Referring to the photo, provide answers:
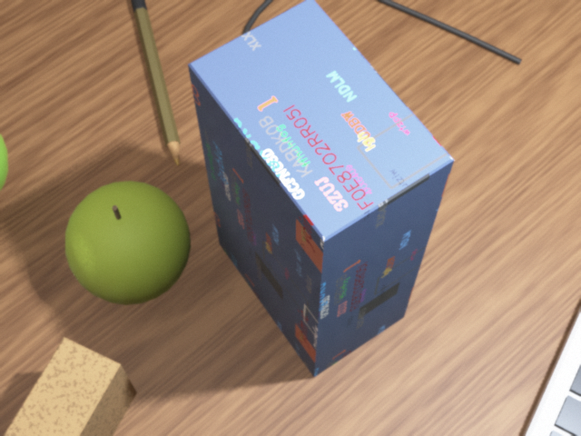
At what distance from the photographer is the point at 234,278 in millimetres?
475

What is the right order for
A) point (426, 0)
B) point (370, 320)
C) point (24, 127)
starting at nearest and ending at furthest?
point (370, 320)
point (24, 127)
point (426, 0)

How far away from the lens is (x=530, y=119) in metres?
0.52

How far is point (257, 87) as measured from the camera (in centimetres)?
33.2

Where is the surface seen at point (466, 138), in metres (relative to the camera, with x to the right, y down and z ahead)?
(0.099, -0.045, 0.512)

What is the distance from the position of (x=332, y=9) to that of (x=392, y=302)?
0.21 m

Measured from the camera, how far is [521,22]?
548 mm

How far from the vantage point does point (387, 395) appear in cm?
44.7

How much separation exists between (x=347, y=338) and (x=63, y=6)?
279 mm

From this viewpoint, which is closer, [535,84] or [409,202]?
[409,202]

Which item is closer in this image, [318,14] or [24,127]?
[318,14]

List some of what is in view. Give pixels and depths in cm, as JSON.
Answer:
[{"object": "pencil", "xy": [156, 78], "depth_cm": 52.1}]

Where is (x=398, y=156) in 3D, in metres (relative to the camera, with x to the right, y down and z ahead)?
(0.038, -0.022, 0.319)

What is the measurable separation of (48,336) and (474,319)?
0.22m

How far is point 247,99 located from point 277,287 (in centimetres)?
11.1

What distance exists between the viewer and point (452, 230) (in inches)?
19.17

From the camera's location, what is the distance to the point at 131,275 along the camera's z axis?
42.6cm

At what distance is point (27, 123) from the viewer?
0.52m
